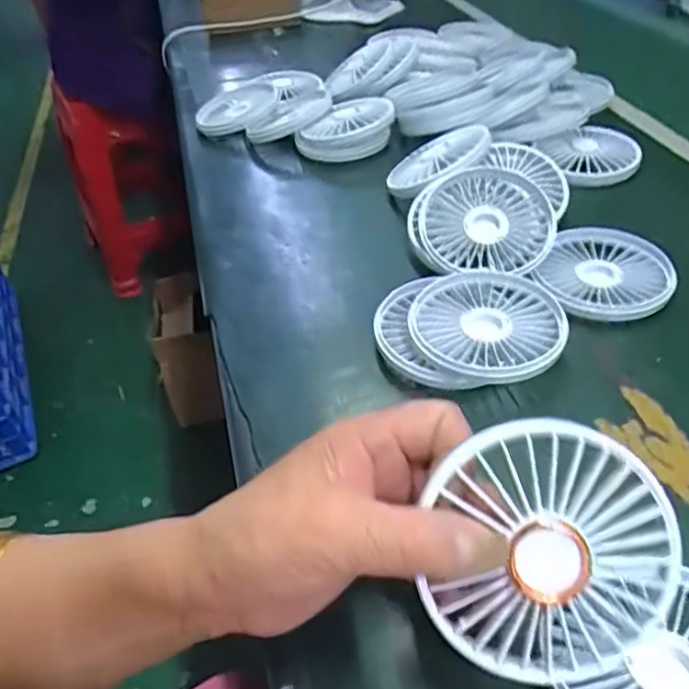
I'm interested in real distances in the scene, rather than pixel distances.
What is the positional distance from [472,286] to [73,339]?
1.346 m

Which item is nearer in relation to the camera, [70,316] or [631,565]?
[631,565]

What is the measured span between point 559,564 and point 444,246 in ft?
0.850

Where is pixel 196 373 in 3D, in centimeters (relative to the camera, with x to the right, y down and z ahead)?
(-27.6, 5.4, 113.1)

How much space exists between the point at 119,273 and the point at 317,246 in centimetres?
138.8

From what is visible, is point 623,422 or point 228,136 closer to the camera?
point 623,422

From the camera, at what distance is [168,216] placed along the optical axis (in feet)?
4.661

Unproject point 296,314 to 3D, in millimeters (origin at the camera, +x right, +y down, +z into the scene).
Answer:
(-32, -20, 409)

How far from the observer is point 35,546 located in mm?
281

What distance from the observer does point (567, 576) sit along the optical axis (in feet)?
0.665

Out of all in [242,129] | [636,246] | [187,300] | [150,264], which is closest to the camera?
[636,246]

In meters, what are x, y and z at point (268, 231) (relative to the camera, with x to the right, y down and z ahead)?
(-0.060, -0.089, 0.480)

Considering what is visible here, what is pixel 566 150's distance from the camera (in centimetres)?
53.7

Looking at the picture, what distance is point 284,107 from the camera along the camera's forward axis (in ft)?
2.097

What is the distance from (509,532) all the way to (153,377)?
121.8 centimetres

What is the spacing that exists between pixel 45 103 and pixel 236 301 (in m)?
2.209

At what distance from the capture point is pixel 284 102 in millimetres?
640

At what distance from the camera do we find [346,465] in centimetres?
21.9

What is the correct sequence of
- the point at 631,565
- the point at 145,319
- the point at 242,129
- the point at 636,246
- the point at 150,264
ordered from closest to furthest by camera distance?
the point at 631,565 < the point at 636,246 < the point at 242,129 < the point at 145,319 < the point at 150,264

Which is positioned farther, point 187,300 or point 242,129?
point 187,300

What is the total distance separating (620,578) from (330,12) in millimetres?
862

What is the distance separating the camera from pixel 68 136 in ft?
4.517

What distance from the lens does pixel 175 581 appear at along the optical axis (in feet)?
0.733
